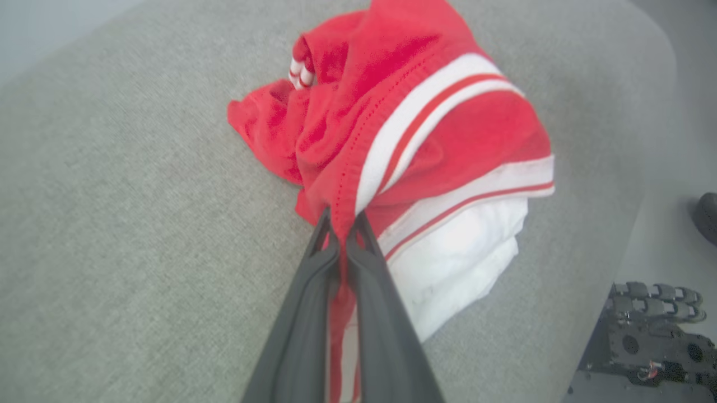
If I'm looking through this camera, how far away is the point at [543, 202]? Measure in cm.
19.5 cm
Of the two, the point at [176, 113] and the point at [453, 373], which one is farther back?
The point at [176, 113]
Camera-to-point at [108, 224] range? Measure in cm.
16.2 cm
How far away does the point at [210, 218] sit from the point where this was shot? Measure in cm.
16.7 cm
Calculate the distance from the point at [210, 218] to the point at [108, 224]. Measure in cm.
6.2 cm
Depth estimate for the point at [646, 248], please. Measure in cm.
18.7 cm
